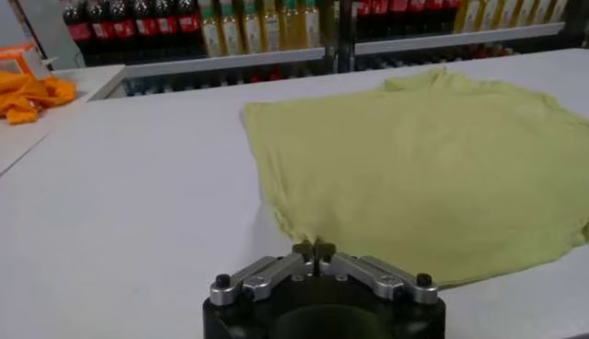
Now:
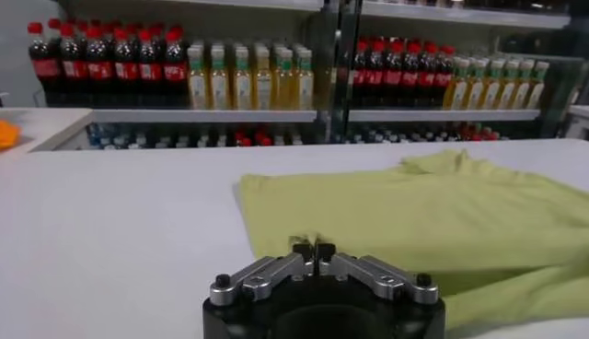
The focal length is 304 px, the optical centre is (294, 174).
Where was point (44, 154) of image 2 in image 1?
[97, 103]
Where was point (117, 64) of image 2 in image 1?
[138, 22]
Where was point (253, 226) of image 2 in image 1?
[255, 139]
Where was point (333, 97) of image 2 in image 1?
[338, 31]
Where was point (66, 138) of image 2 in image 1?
[108, 92]
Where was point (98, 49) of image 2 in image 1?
[120, 8]
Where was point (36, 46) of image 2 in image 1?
[68, 12]
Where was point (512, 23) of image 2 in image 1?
out of view
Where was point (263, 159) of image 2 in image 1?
[266, 92]
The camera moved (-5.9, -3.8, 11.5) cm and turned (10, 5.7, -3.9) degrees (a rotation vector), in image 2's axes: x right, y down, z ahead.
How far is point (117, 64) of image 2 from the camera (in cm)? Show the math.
In image 1: (138, 22)
Lens distortion: small
With the camera's turn undone = (138, 22) rotated by (-10, -5.7, 3.9) degrees = (120, 67)
Disparity in x = 120 - 117 = 3 px, too small to triangulate
Estimated depth ≈ 90.0 cm
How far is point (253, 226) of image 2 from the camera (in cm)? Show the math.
In image 1: (255, 139)
Lens distortion: small
With the camera's turn undone = (255, 139) rotated by (-10, -5.7, 3.9) degrees = (225, 188)
Disparity in y = 188 - 226 = -38 px
Pixels from centre = 188 - 174 = 14 px
Depth = (focal length × move down - pixels from centre × move ahead) / disparity = (304 × (-3.8) - 14 × 11.5) / (-38) = (-1155.2 - 161) / (-38) = -1316.2 / (-38) = 34.6 cm
